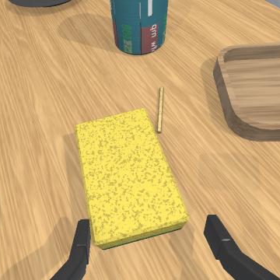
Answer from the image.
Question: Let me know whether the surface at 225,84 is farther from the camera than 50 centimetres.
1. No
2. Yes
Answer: 1.

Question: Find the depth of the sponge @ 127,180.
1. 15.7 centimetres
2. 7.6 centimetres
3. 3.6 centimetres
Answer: 1.

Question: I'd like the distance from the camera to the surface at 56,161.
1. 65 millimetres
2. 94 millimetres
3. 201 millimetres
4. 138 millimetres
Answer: 3.

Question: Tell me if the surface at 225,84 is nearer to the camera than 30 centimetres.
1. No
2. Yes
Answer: 2.

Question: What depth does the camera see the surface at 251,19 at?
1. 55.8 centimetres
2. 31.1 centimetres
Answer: 2.

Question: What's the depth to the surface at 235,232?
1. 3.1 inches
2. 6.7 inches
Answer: 2.

